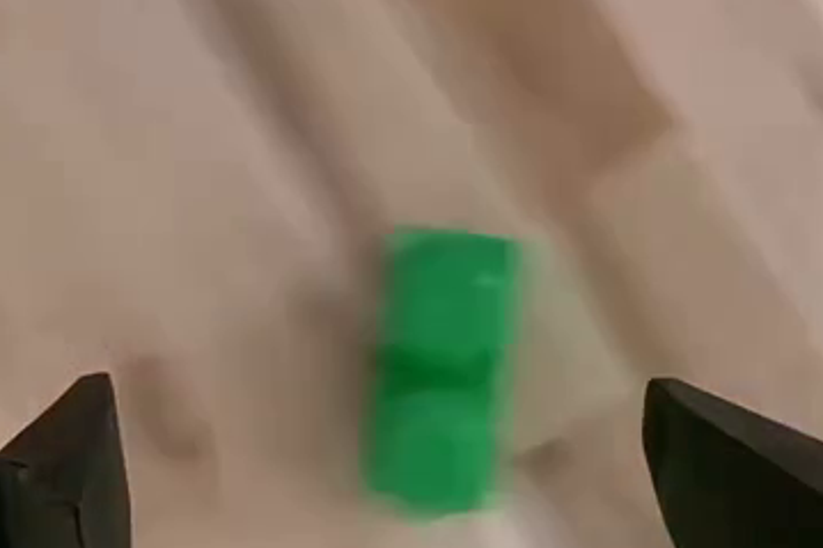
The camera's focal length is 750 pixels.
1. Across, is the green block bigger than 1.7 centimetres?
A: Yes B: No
A: Yes
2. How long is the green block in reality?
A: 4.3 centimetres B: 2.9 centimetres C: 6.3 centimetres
C: 6.3 centimetres
